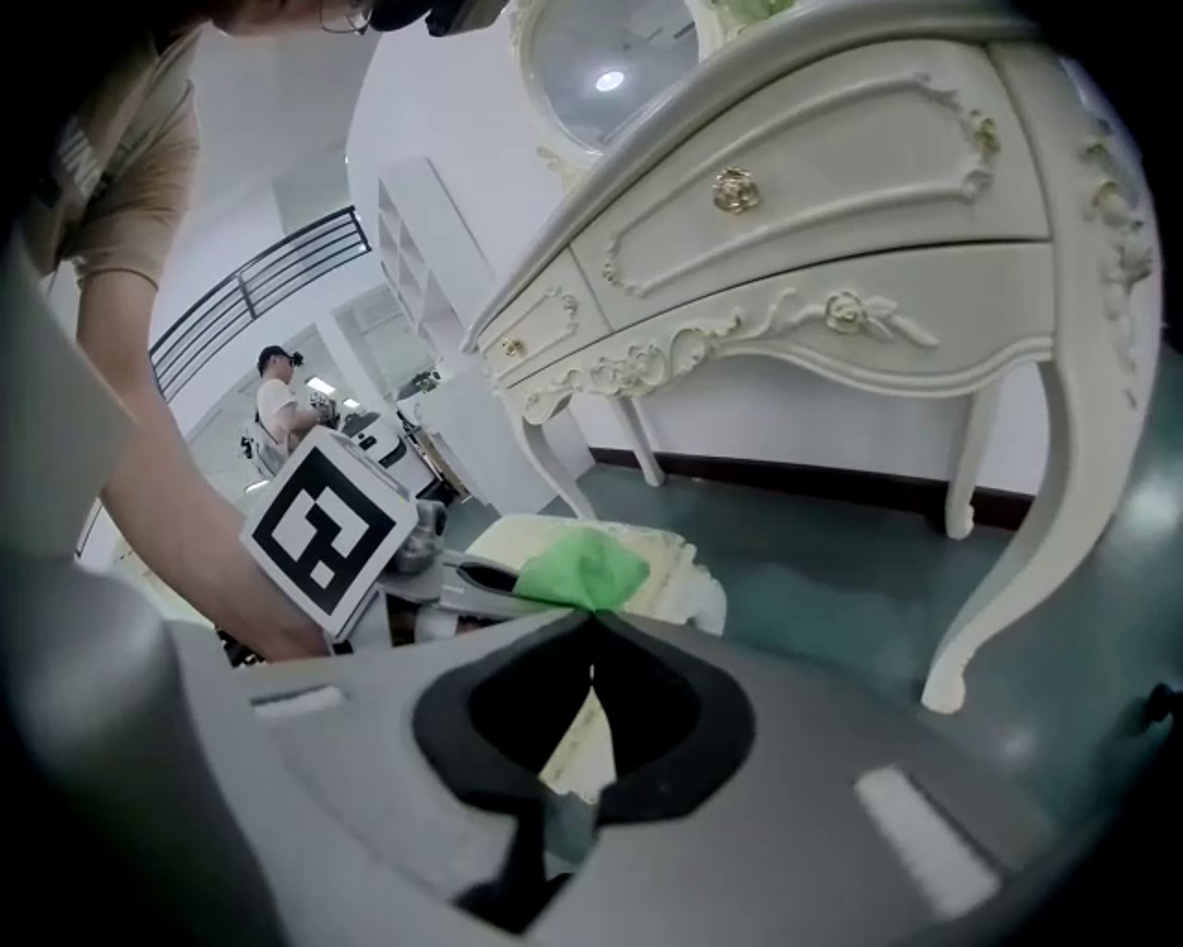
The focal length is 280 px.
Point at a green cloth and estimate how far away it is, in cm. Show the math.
Pixel: (588, 570)
Edge pixels: (533, 558), (645, 579)
Apparent span = √((645 - 533)² + (579 - 558)²) = 114 px
Actual span ≈ 8.3 cm
Depth = focal length · actual span / apparent span = 280 · 8.3 / 114 = 20.4 cm
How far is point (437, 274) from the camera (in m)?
1.030
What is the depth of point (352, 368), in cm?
238.6
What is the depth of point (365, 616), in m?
0.090
